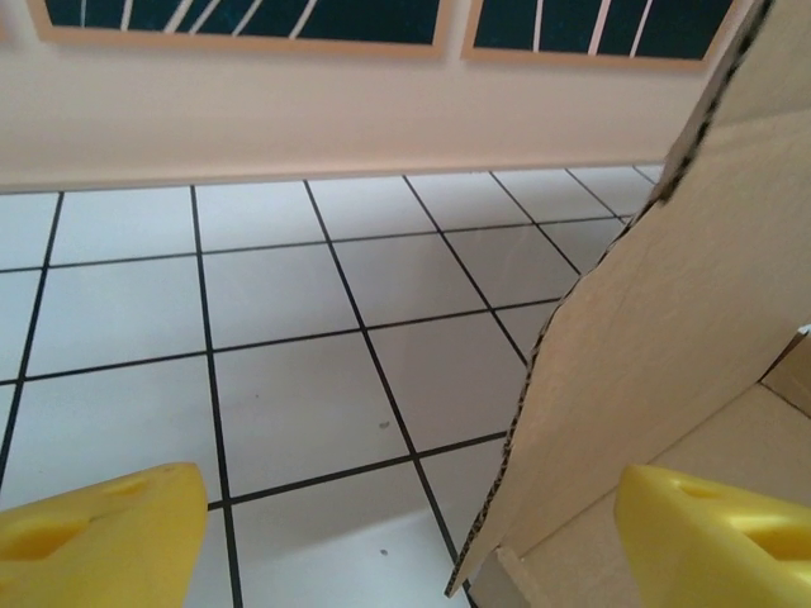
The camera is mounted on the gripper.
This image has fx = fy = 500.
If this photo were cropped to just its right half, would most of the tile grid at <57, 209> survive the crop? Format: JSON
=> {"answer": "no"}
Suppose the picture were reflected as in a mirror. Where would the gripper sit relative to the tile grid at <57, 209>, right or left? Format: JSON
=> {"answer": "left"}
